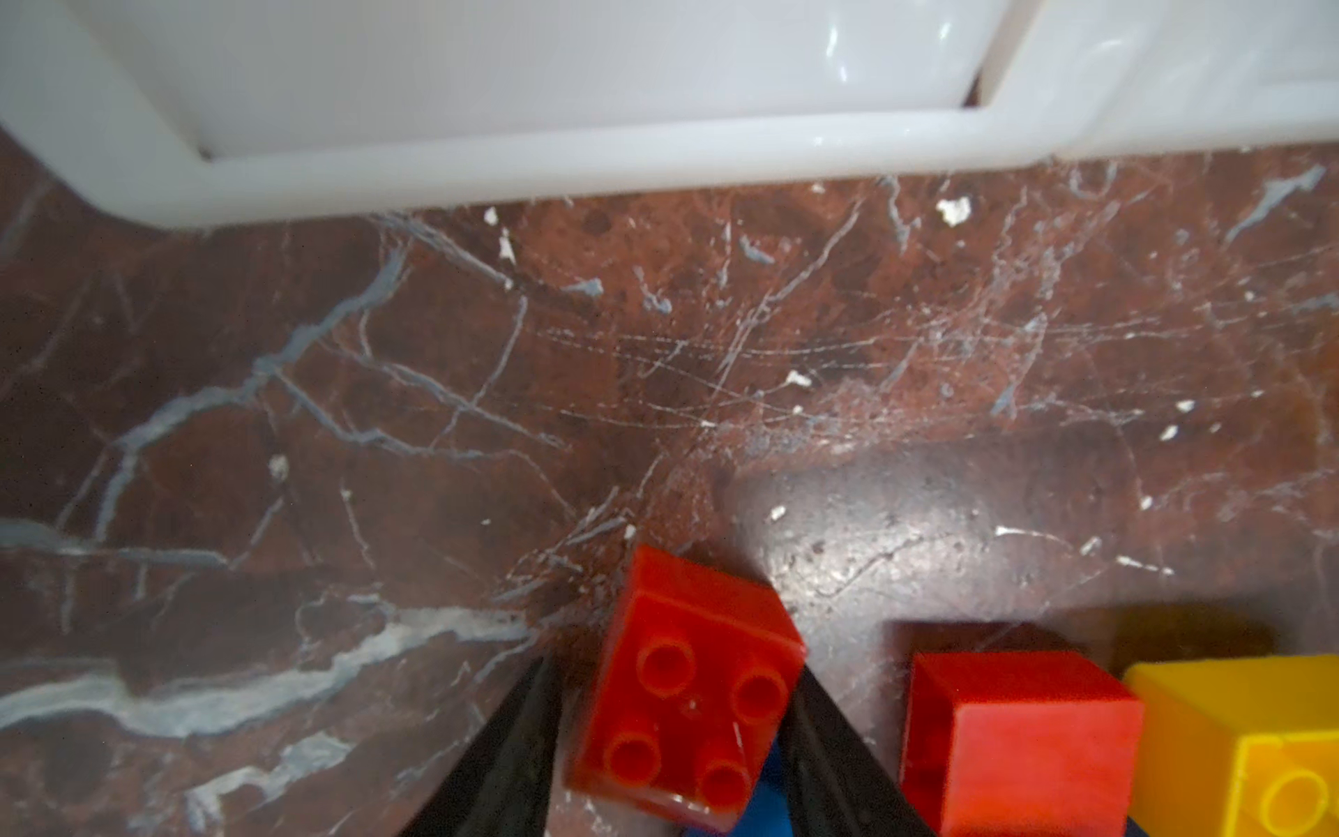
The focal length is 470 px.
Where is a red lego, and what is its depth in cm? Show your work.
Pixel: (704, 646)
Endpoints: (601, 663), (778, 724)
Size in pixels = sqrt((778 - 601)**2 + (724 - 663)**2) = 187 px
Physical size ~ 3.1 cm
Depth = focal length * physical size / size in pixels = 470 * 3.1 / 187 = 7.8 cm
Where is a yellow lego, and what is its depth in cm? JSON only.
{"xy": [1206, 707], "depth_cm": 9.0}
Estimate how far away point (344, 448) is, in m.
0.091
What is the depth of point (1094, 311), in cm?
9.5
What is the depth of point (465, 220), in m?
0.086
